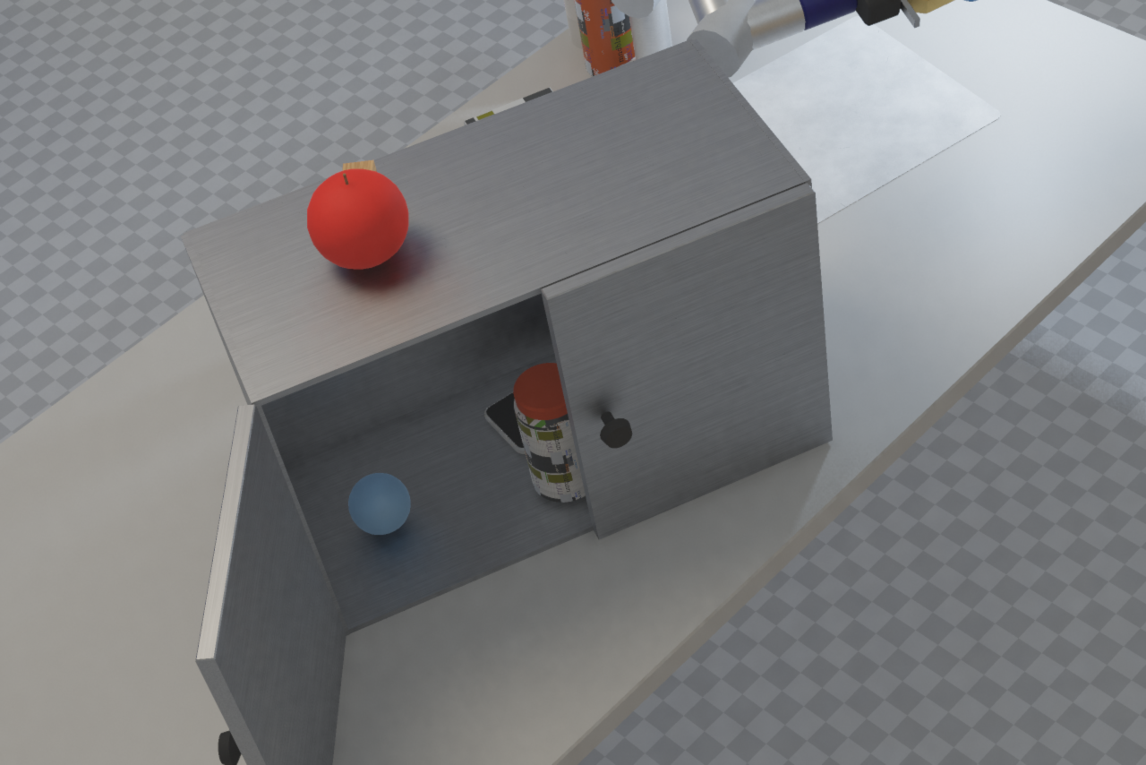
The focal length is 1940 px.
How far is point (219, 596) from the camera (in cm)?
137.1
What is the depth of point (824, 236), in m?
1.979
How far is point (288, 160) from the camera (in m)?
3.154
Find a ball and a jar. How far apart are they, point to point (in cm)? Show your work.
Ball: pixel (379, 503), depth ≈ 174.7 cm
Jar: pixel (547, 434), depth ≈ 170.5 cm
Offset across the image ≈ 16.5 cm
Depth offset = 174.7 - 170.5 = 4.2 cm
Total distance = √(offset across the image² + depth offset²) = √(16.5² + 4.2²) = 17.0 cm
